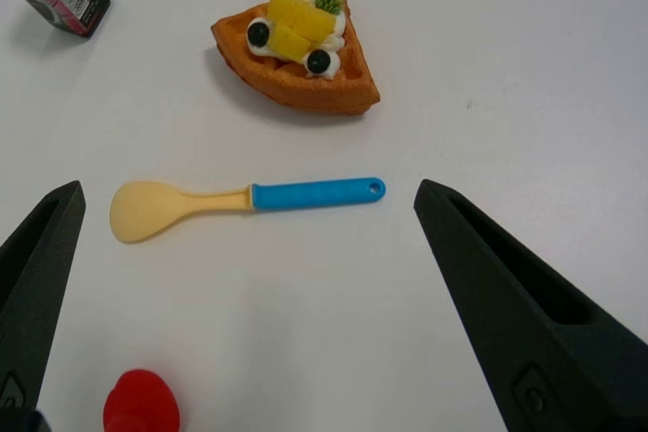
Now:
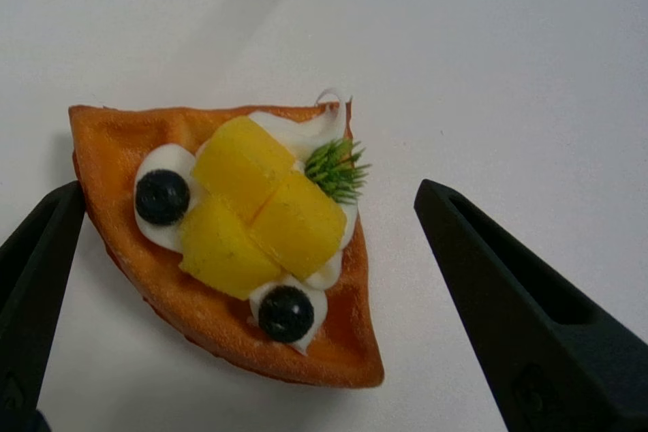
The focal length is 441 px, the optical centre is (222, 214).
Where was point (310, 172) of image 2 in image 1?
[318, 6]
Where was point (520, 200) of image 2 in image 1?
[457, 2]
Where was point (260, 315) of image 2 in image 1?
[308, 65]
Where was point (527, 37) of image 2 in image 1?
out of view
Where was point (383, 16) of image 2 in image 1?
out of view
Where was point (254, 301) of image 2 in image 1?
[304, 61]
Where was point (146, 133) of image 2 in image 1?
[246, 20]
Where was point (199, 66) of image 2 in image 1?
out of view
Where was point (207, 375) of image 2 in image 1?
[301, 132]
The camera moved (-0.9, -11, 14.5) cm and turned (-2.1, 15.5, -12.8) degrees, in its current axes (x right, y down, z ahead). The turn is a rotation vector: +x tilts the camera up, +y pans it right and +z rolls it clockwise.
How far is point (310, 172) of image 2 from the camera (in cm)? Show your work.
Same point in image 1: (318, 6)
Lens distortion: small
Without the rotation = (318, 6) rotated by (2.1, -15.5, 12.8) degrees = (243, 7)
Shift in y = 7 − 172 = -165 px
Pixels from centre = 7 − 214 = -207 px
Depth = (focal length × move down − pixels from centre × move ahead) ÷ shift = (441 × (-11) − (-207) × 14.5) ÷ (-165) = (-4851 − (-3001.5)) ÷ (-165) = -1849.5 ÷ (-165) = 11.2 cm
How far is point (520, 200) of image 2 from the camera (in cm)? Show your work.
Same point in image 1: (457, 2)
Lens distortion: small
Without the rotation = (457, 2) rotated by (2.1, -15.5, 12.8) degrees = (361, 46)
Shift in x = 361 − 520 = -159 px
Pixels from centre = 361 − 222 = 139 px
Depth = (focal length × move right − pixels from centre × move ahead) ÷ shift = (441 × (-0.9) − 139 × 14.5) ÷ (-159) = (-396.9 − 2015.5) ÷ (-159) = -2412.4 ÷ (-159) = 15.2 cm
